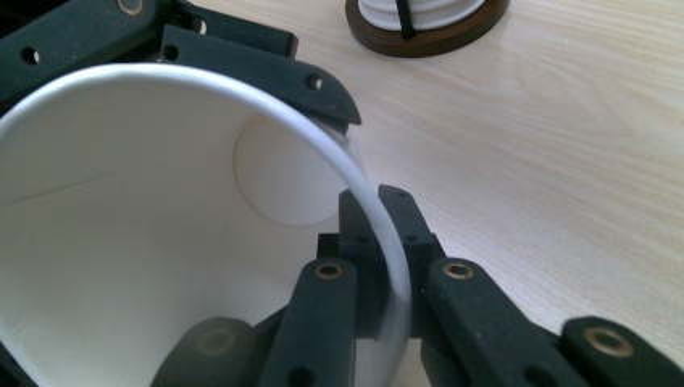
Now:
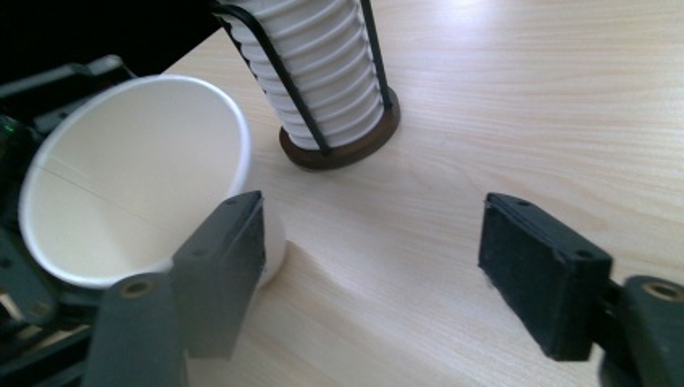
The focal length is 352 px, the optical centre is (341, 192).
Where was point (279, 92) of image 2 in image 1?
out of view
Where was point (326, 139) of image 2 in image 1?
[412, 17]
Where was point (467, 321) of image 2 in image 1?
[576, 274]
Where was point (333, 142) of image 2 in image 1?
[419, 22]
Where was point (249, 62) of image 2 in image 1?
out of view
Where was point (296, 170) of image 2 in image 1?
[363, 54]
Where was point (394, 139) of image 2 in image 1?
[497, 30]
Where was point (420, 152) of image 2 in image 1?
[533, 51]
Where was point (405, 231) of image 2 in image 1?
[504, 151]
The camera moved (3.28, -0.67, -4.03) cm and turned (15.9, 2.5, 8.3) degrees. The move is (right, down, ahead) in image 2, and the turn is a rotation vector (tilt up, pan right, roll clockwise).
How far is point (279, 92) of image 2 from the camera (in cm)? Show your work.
In image 1: out of view, so can't triangulate
Depth ≈ 24.6 cm
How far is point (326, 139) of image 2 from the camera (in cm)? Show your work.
In image 1: (412, 17)
Lens distortion: small
With the camera's turn undone = (412, 17) rotated by (-15.9, -2.5, -8.3) degrees = (374, 121)
Shift in x = 374 - 326 = 48 px
Pixels from centre = 374 - 341 = 33 px
Depth = (focal length × move right - pixels from centre × move ahead) / shift = (352 × 3.28 - 33 × (-4.03)) / 48 = (1154.56 - (-132.99)) / 48 = 1287.55 / 48 = 26.8 cm
